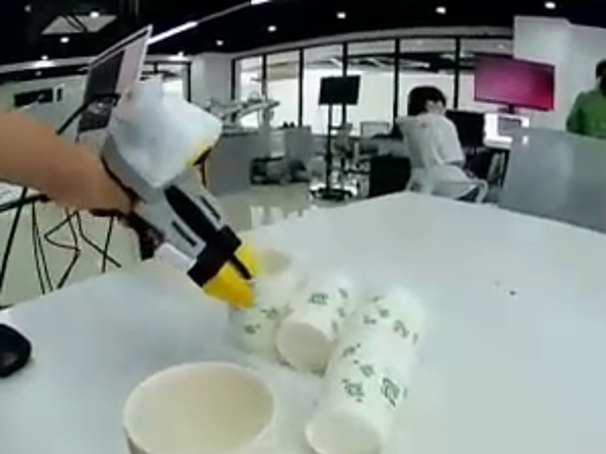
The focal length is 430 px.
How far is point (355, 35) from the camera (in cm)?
492.1
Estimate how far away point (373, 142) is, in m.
4.755
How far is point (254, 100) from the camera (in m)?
4.848
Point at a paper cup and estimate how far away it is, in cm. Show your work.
Position in the image: (319, 311)
Edges: (294, 365), (331, 275)
Size in pixels = sqrt((331 - 294)^2 + (365 - 275)^2) = 97 px
True size: about 9.2 cm
Distance = focal length * true size / size in pixels = 430 * 9.2 / 97 = 40.8 cm
